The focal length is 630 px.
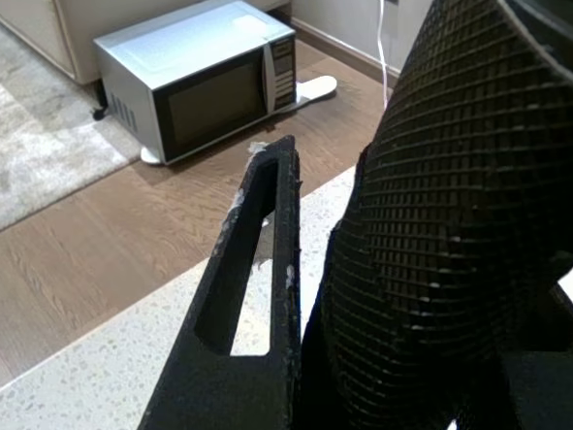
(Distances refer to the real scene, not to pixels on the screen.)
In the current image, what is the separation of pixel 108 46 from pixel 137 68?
0.16 m

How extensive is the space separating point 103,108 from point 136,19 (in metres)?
0.34

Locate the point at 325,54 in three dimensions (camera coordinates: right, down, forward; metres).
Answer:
(0.141, -0.583, 2.253)

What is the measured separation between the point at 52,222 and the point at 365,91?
3.464 ft

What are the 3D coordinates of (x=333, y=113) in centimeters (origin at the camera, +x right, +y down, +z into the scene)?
(14.9, -32.8, 199.5)

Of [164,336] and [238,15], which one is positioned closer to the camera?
[164,336]

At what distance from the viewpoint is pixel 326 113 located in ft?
6.55

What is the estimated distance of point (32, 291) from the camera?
1.56 meters

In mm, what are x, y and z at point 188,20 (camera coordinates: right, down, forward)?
(-297, -591, 1893)

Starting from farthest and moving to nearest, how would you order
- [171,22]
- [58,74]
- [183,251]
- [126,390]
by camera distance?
[58,74] > [171,22] > [183,251] > [126,390]

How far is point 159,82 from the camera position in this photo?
166.2 cm

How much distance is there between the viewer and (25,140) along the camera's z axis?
2.00 meters

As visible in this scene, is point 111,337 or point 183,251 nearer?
point 111,337

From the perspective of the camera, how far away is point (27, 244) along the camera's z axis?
65.98 inches

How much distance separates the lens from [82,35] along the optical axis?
1798 millimetres

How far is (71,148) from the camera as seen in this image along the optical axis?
6.432 feet

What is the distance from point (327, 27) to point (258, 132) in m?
0.53

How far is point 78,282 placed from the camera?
1577mm

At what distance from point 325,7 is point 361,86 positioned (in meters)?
0.31

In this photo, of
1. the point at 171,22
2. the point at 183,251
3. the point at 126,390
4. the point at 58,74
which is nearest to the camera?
the point at 126,390

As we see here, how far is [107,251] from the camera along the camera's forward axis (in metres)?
1.65

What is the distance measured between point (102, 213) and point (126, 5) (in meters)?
0.62

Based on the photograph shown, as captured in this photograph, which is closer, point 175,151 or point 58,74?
point 175,151
